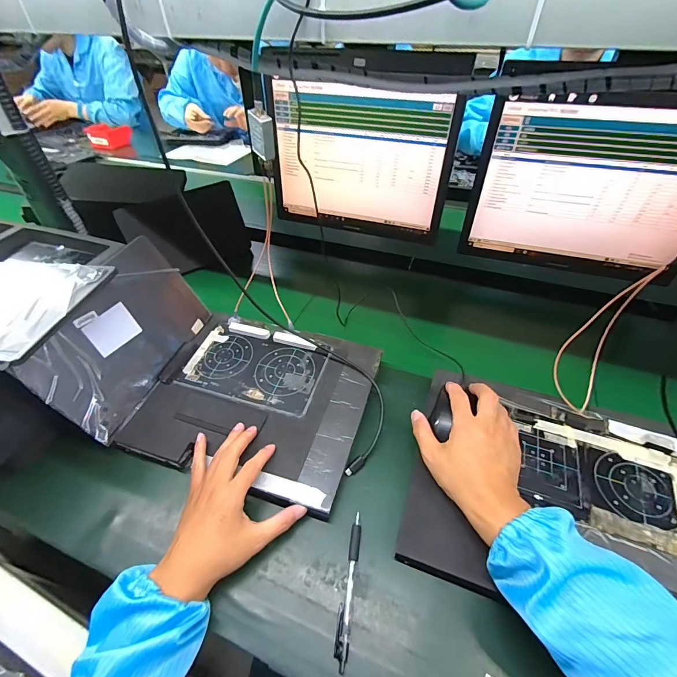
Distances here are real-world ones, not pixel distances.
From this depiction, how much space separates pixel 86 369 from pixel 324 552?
0.37 m

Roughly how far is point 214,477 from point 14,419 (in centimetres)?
26.9

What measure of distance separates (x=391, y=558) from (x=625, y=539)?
24.6 centimetres

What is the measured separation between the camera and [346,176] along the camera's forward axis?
72.8 centimetres

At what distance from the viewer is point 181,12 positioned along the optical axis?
1.168 feet

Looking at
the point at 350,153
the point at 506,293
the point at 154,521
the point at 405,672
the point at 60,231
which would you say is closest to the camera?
the point at 405,672

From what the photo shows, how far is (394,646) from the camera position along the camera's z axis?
0.34 meters

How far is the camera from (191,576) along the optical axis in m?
0.34

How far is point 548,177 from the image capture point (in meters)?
0.60

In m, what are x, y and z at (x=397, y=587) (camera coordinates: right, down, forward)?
(0.061, 0.263, 0.379)

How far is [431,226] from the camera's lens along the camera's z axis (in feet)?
2.41

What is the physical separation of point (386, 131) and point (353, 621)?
73.4cm

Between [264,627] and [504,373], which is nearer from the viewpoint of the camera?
[264,627]

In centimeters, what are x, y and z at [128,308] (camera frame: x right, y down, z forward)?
(-30.1, -4.3, 50.8)

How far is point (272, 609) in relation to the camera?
1.192 ft

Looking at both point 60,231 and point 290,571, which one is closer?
point 290,571

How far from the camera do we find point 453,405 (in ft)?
1.44

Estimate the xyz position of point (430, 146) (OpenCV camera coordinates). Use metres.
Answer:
(0.162, -0.340, 0.645)

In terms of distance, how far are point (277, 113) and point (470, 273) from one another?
518 mm

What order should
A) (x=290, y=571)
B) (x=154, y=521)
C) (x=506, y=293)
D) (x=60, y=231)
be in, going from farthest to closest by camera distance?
(x=506, y=293) > (x=60, y=231) > (x=154, y=521) > (x=290, y=571)

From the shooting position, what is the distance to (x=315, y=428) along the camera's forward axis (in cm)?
47.8

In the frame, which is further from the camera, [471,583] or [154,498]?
[154,498]

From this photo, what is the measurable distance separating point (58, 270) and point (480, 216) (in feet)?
2.24
